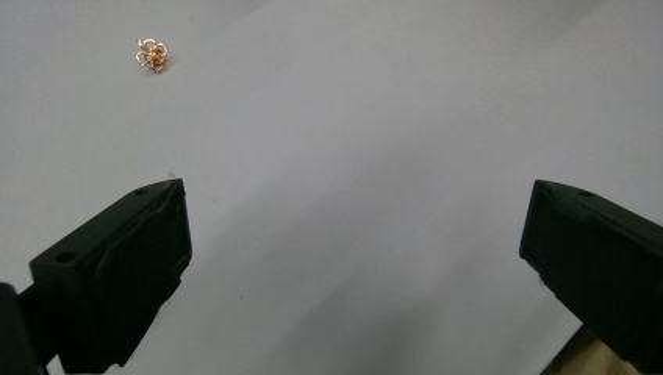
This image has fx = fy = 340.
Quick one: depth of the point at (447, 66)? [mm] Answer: It's roughly 190 mm from the lens.
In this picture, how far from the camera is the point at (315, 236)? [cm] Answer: Roughly 15.4 cm from the viewpoint.
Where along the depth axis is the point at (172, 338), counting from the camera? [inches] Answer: Close to 5.5 in.
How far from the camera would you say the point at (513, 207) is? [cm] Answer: About 15.1 cm from the camera.
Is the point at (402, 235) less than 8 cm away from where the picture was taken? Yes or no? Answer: No
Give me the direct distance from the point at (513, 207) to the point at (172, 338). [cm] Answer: The distance is about 15.8 cm.
